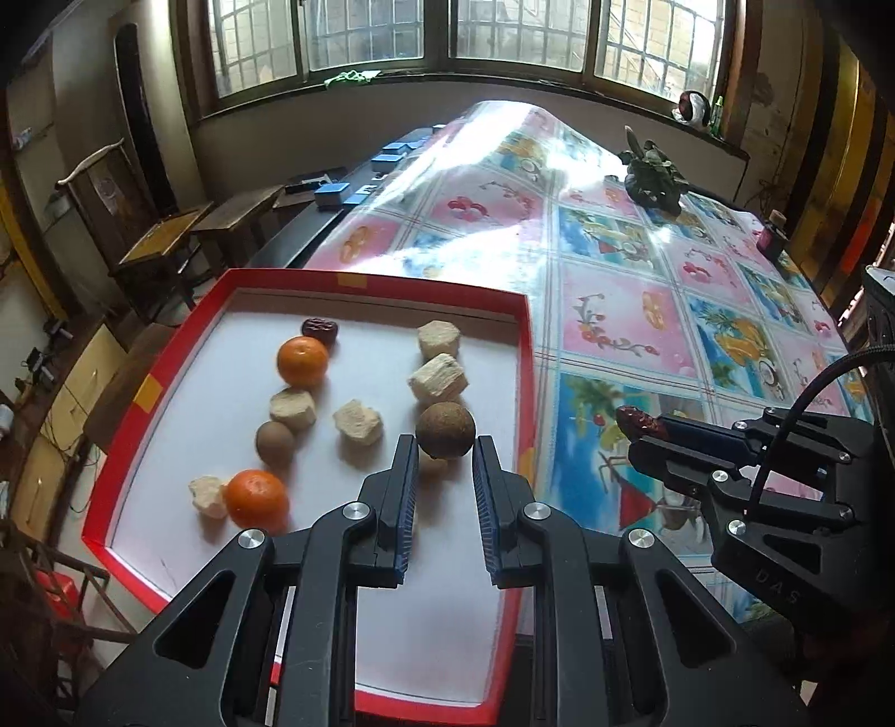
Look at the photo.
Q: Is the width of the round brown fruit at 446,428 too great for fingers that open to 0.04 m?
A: no
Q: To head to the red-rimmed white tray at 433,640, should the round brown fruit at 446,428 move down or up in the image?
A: down
